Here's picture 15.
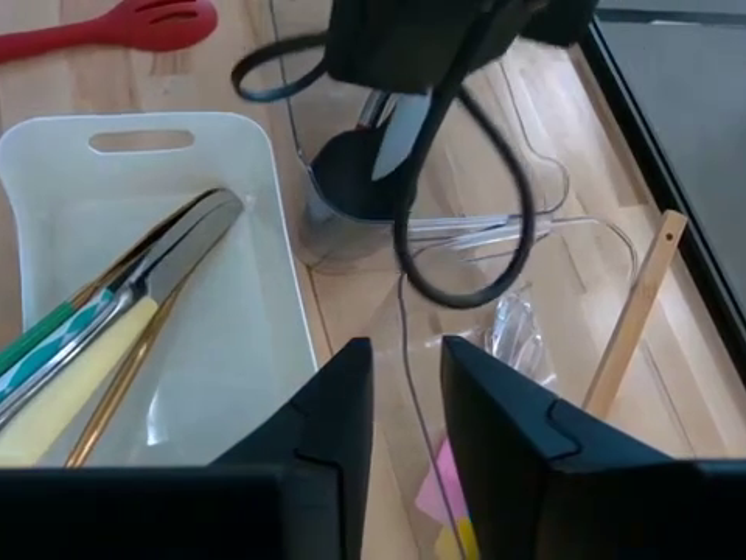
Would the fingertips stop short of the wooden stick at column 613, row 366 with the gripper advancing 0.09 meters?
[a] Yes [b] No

a

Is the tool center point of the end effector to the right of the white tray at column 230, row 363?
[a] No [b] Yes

b

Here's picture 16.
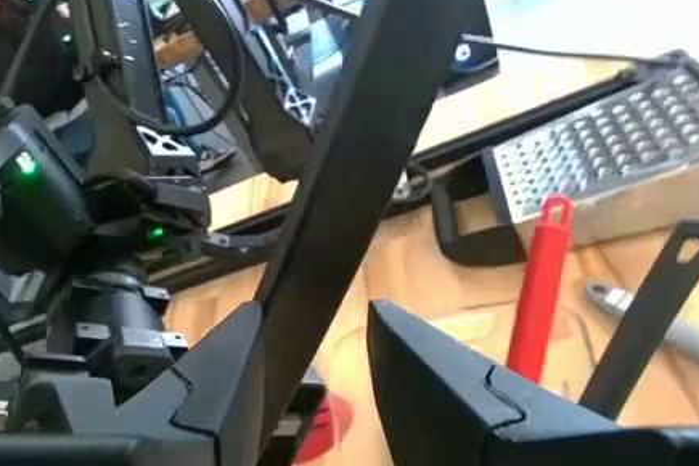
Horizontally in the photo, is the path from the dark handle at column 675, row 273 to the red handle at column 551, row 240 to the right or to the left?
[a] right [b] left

b

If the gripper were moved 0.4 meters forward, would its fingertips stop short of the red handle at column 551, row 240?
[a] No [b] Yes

a

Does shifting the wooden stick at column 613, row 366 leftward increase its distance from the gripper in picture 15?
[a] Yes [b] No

b

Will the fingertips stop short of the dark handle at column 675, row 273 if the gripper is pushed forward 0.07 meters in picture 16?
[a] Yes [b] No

a

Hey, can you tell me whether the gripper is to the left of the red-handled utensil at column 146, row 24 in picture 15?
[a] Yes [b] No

b

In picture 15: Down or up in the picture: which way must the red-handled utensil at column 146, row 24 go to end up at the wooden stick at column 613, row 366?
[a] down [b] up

a

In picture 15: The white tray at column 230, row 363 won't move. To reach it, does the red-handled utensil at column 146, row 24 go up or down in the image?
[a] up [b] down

b

